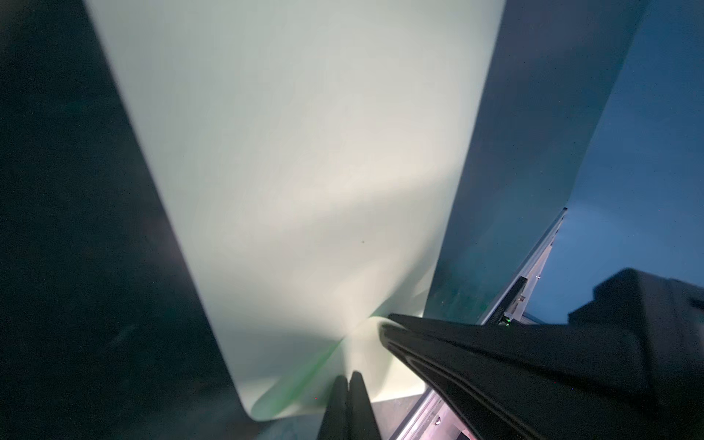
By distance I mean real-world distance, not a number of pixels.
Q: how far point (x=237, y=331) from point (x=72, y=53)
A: Approximately 5.3 centimeters.
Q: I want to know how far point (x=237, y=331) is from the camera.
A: Approximately 5.9 centimeters.
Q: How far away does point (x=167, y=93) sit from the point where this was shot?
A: Approximately 3.7 centimeters.
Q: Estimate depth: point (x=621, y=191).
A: Approximately 39.5 centimeters.
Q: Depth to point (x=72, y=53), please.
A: Approximately 3.1 centimeters.
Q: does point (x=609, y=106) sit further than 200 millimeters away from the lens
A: Yes.
